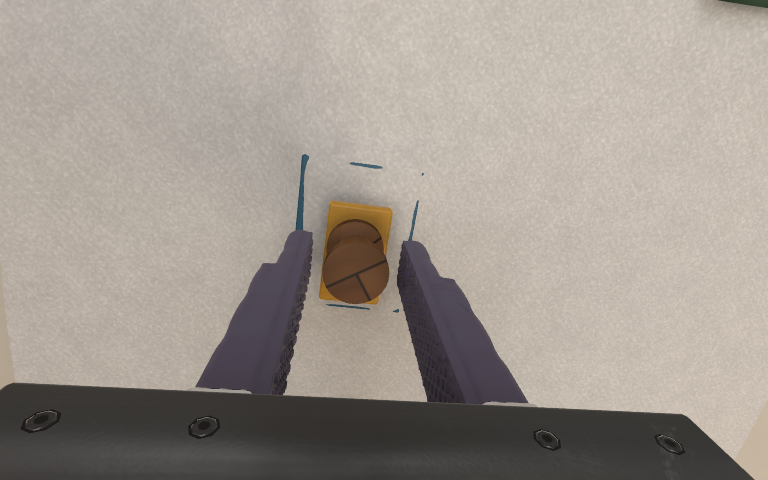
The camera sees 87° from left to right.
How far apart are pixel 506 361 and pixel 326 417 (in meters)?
0.285

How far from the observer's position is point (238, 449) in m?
0.062

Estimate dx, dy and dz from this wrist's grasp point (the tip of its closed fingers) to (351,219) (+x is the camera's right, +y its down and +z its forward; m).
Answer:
(-0.004, -0.020, 0.019)

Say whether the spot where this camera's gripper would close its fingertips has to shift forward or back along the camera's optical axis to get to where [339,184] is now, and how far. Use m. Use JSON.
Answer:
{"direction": "forward", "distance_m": 0.041}

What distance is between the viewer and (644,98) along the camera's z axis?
0.267 metres

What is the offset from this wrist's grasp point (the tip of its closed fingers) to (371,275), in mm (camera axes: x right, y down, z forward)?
(8, 8, -12)

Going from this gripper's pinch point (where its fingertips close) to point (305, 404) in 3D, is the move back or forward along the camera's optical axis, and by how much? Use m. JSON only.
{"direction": "back", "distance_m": 0.135}

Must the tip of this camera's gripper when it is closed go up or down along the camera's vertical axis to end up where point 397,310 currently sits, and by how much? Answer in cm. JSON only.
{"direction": "down", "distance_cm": 4.0}

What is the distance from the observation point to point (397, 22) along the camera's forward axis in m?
0.235

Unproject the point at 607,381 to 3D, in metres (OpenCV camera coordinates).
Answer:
(0.187, 0.119, 0.341)

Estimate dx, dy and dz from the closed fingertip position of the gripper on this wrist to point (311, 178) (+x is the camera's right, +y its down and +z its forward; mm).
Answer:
(-30, -46, 39)

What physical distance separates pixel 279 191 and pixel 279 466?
0.213 metres

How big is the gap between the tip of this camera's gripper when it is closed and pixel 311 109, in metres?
0.095

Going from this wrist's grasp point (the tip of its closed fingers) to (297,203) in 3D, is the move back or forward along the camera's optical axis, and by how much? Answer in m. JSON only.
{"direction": "forward", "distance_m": 0.045}

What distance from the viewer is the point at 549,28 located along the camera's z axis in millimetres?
249

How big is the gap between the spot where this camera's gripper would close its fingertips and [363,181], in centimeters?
6.1

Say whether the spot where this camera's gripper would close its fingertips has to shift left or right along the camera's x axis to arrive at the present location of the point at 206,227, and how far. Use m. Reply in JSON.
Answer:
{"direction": "left", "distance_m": 0.104}

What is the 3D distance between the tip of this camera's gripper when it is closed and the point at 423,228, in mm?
73

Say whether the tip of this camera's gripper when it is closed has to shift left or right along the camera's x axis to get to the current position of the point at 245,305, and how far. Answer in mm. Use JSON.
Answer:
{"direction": "left", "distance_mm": 28}

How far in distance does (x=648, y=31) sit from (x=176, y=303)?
35.7 cm
